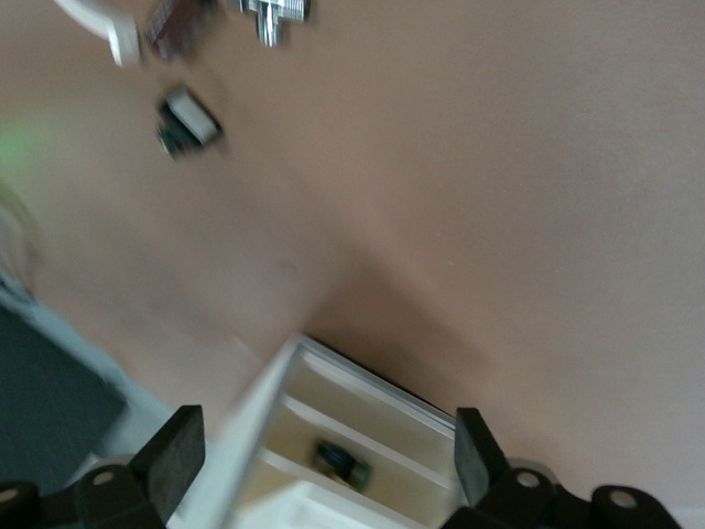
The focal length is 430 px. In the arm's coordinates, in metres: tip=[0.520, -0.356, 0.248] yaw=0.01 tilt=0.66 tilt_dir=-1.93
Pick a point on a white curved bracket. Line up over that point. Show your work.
White curved bracket: at (114, 24)
Where the gripper would land: (424, 152)
Error right in the image ≈ -0.252 m
Error up in the image ≈ 0.090 m
Image right, in the arm's axes = (cos(yaw), sin(yaw)) = (cos(0.01), sin(0.01)) = (1.000, 0.010)
Image up, in the arm's axes = (-sin(yaw), cos(yaw)) = (-0.010, 1.000)
Move = error right × image right + error up × image up = -0.252 × (1.000, 0.010) + 0.090 × (-0.010, 1.000) = (-0.253, 0.087) m
Goal = tip + move = (0.520, -0.356) + (-0.253, 0.087) = (0.267, -0.269) m
Length of the move = √((-0.253)² + 0.087²) = 0.268 m
Lined up before the move (within 0.02 m)? 0.268 ≥ 0.02, so no
